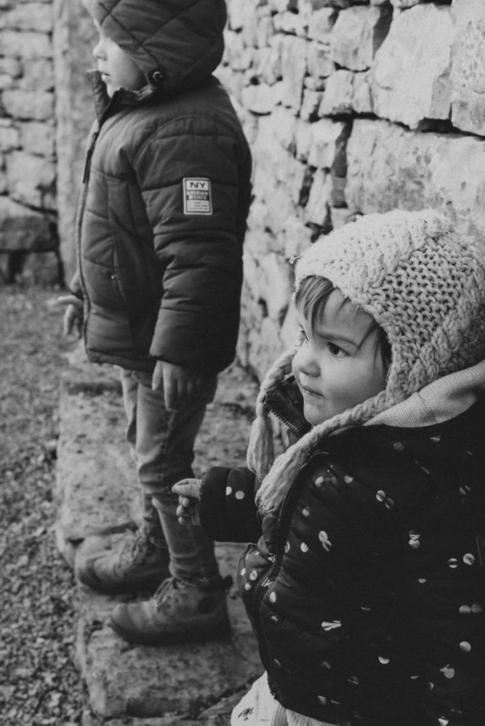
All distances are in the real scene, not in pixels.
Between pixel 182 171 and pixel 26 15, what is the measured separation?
4.76 meters

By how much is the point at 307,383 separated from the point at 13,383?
356 cm

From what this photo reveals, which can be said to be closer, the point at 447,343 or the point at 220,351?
the point at 447,343

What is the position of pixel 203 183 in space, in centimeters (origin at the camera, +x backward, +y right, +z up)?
(-201, -9, 43)

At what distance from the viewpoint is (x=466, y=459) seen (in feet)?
4.22

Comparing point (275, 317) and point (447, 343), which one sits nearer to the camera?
point (447, 343)

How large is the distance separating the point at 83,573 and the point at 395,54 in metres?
1.72

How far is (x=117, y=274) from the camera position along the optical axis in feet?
7.10

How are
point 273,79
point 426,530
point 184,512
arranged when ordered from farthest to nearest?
point 273,79, point 184,512, point 426,530

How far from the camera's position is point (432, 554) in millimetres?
1248

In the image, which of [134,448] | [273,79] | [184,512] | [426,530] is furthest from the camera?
[273,79]

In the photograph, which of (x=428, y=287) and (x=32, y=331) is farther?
(x=32, y=331)

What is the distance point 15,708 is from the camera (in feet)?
7.42

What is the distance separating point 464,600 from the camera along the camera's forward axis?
1238 millimetres

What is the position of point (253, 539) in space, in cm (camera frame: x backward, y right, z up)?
(-170, 2, -35)

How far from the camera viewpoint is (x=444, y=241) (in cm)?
131

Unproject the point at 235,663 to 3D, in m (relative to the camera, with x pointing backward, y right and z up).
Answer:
(-2.24, -0.02, -0.79)

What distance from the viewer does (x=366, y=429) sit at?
4.29 ft

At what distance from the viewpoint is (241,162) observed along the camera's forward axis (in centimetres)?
216

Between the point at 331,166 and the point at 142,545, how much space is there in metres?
1.28

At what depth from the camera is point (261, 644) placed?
1.53 metres

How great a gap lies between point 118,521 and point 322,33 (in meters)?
1.76

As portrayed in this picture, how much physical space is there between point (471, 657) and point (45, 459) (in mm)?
2774
